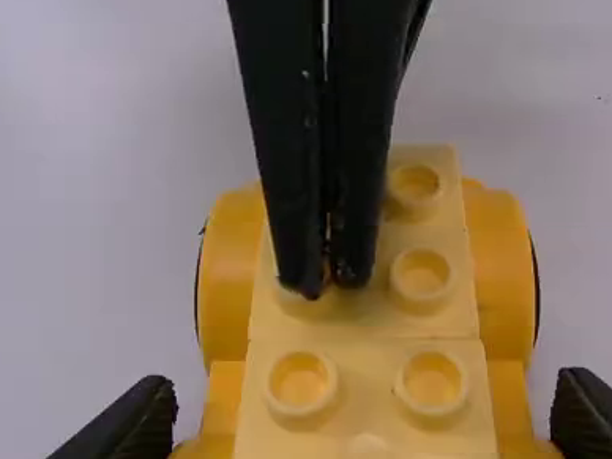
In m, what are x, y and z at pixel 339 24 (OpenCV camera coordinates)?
(0.004, -0.022, 0.064)

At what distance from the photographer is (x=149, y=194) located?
0.522ft

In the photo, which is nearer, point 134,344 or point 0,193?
point 134,344

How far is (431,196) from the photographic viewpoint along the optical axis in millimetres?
98

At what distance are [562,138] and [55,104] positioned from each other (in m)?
0.144

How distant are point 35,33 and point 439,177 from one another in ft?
0.545

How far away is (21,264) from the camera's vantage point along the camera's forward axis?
0.489ft

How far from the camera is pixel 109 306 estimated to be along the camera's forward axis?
0.458ft

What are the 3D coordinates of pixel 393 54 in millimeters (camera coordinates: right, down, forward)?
(9, -19, 65)

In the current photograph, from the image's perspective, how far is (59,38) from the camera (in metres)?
0.206

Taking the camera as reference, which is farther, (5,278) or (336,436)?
(5,278)

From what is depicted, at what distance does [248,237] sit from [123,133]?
8.7cm

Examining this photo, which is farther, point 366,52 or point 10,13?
point 10,13

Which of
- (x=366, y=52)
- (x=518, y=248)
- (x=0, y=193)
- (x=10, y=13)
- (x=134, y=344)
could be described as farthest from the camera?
(x=10, y=13)

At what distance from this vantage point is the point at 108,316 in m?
0.138

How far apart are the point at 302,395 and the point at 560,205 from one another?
0.092 meters

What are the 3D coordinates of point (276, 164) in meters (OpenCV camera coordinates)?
(-0.003, -0.008, 0.072)

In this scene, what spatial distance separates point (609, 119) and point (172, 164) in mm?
119

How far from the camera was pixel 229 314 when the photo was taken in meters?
0.101

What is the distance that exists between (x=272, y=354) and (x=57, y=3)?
0.184 meters

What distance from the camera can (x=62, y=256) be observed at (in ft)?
0.490

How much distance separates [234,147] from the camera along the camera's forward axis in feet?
0.549

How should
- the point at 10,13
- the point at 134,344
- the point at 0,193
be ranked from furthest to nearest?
the point at 10,13 → the point at 0,193 → the point at 134,344
